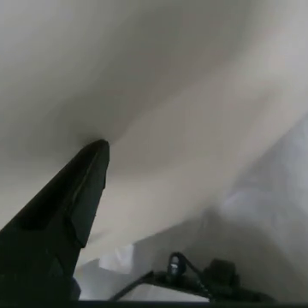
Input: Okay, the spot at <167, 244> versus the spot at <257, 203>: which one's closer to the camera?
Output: spot at <257, 203>
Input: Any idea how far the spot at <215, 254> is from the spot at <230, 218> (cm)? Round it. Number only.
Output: 10
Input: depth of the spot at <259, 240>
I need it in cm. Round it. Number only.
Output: 66
